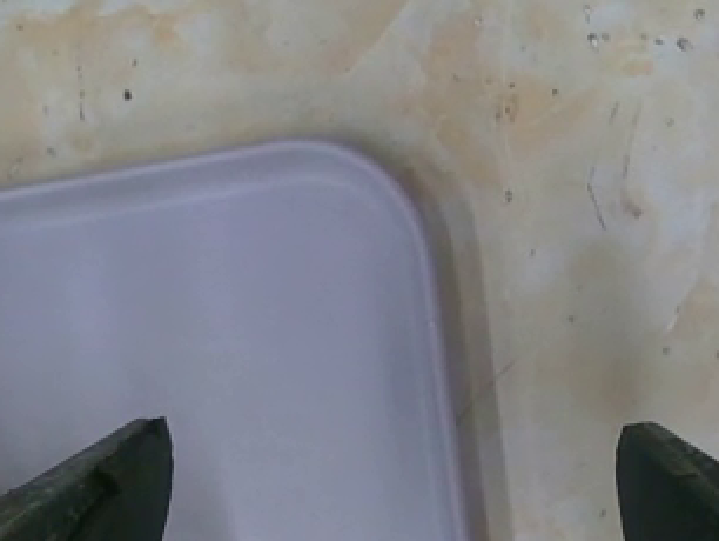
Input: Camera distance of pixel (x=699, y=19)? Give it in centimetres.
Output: 21.4 centimetres
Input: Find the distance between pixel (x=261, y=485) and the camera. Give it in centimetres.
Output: 24.5 centimetres
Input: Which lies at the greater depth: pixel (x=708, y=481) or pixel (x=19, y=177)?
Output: pixel (x=19, y=177)
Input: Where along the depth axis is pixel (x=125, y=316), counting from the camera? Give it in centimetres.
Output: 25.8 centimetres
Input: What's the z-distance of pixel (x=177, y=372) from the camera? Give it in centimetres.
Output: 25.3 centimetres
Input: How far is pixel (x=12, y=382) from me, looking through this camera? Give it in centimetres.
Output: 26.9 centimetres
